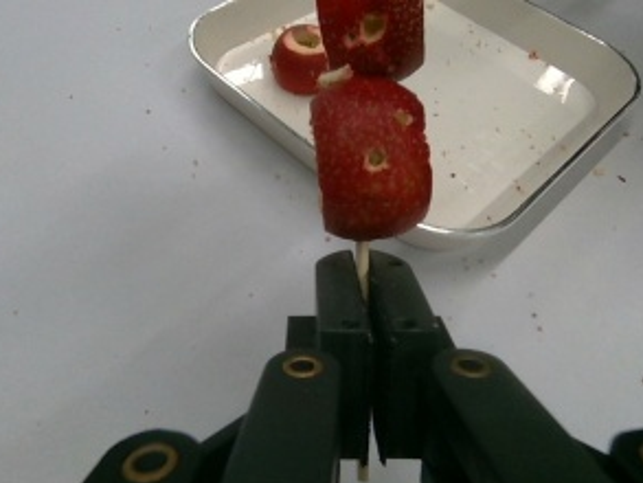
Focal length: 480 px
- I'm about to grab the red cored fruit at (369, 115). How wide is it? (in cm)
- 2.0 cm
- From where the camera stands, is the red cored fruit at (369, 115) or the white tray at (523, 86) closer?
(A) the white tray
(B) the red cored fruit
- (B)
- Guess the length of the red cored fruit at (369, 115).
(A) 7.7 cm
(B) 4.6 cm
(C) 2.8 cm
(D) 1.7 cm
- (C)
